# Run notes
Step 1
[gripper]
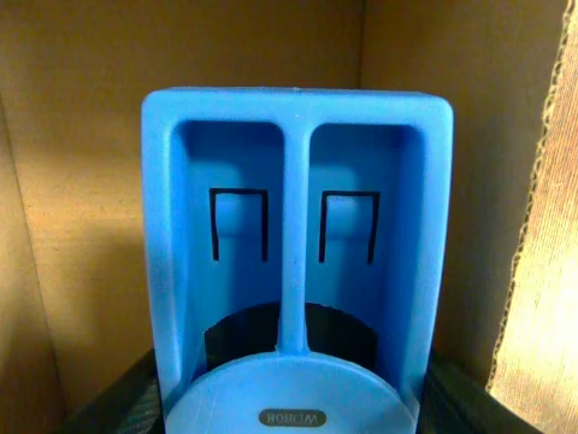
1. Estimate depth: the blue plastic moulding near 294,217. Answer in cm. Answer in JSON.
{"estimate_cm": 6.2}
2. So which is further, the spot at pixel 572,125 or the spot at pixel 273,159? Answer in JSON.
{"estimate": "spot at pixel 572,125"}
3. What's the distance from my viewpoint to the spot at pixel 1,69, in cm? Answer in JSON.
{"estimate_cm": 13.6}
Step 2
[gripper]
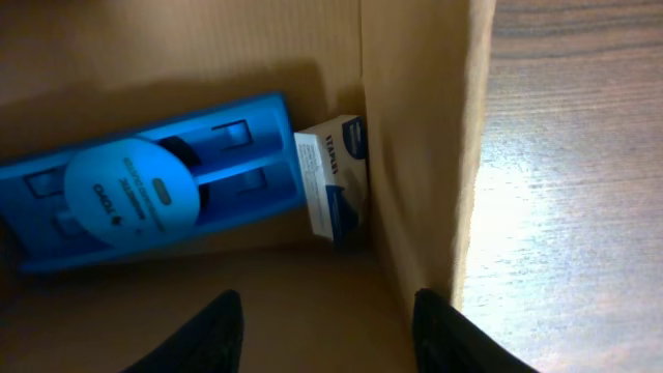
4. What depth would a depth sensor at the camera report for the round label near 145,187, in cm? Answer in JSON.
{"estimate_cm": 14.2}
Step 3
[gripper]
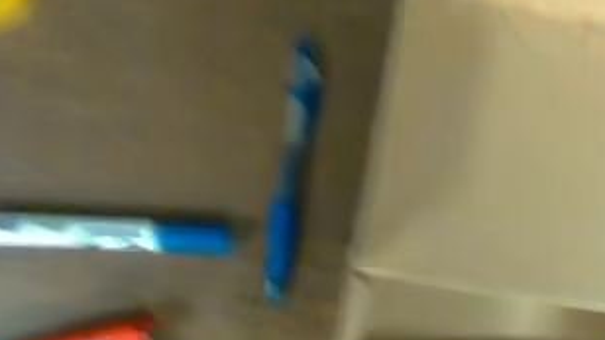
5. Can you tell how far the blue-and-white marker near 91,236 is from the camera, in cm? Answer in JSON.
{"estimate_cm": 35.2}
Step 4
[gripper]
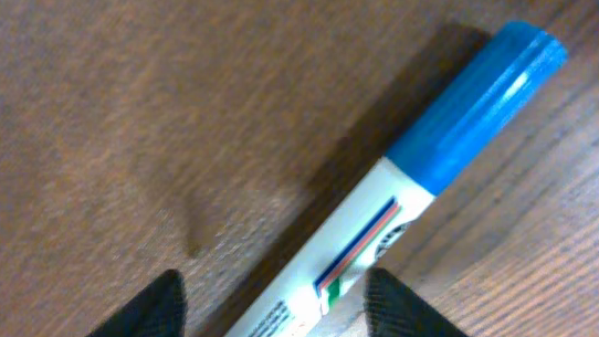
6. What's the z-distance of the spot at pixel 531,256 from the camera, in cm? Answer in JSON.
{"estimate_cm": 9.5}
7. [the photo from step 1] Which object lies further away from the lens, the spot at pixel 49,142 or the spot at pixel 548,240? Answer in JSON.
{"estimate": "spot at pixel 548,240"}
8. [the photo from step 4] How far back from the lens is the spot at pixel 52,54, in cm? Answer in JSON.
{"estimate_cm": 9.9}
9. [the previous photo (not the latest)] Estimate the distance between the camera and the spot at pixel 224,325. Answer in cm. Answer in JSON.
{"estimate_cm": 36.3}
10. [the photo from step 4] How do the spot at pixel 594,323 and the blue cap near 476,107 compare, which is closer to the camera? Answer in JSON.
{"estimate": "blue cap near 476,107"}
